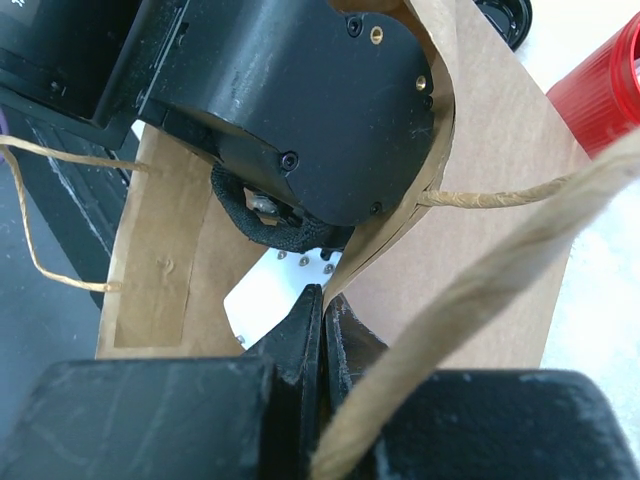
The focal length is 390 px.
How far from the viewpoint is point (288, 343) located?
88 mm

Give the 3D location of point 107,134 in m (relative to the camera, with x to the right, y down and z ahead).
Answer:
(-0.077, -0.039, 0.135)

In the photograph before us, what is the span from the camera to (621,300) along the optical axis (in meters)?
0.40

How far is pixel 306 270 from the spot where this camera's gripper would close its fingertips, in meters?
0.06

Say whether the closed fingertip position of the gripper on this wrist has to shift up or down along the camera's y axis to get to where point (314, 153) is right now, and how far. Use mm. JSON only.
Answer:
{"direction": "up", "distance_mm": 42}

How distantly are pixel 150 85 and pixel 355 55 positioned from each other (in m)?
0.06

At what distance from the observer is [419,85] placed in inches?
4.44

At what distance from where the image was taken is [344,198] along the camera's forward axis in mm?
114

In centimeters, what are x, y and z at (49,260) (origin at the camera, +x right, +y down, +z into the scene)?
(-33.7, 1.7, 47.0)

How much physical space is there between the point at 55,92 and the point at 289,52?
77 millimetres

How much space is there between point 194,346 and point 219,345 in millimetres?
21

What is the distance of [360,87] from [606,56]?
28.2 centimetres

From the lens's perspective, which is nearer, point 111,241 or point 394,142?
point 394,142

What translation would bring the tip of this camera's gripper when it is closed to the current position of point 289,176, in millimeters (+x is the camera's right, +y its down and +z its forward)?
(-9, -36, -47)

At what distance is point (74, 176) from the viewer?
0.47 metres

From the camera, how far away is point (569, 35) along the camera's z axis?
396 mm

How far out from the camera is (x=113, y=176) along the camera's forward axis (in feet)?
1.52

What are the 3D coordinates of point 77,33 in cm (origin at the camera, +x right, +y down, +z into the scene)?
(-7.3, -6.2, 11.3)

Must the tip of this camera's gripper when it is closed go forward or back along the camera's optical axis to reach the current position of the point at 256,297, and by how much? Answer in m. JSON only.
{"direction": "forward", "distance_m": 0.073}

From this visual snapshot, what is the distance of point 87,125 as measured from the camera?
130 mm

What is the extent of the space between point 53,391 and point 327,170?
0.09 meters

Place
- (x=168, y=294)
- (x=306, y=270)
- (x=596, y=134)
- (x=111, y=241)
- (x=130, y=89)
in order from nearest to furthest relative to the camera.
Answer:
1. (x=130, y=89)
2. (x=306, y=270)
3. (x=168, y=294)
4. (x=596, y=134)
5. (x=111, y=241)

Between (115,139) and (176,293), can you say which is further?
(176,293)

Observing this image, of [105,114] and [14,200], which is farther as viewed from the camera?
[14,200]

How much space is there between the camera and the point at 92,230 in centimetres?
46.3

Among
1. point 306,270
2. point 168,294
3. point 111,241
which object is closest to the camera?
point 306,270

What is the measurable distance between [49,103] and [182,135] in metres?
0.04
